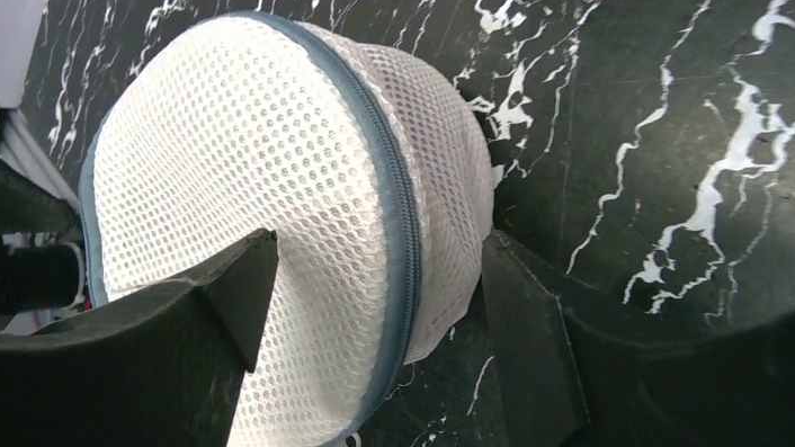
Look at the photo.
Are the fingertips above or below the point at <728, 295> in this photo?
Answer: above
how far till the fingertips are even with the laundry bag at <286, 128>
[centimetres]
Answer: about 2.5 cm
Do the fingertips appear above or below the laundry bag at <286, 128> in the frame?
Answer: below
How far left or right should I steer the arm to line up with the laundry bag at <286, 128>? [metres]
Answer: 0.027 m left
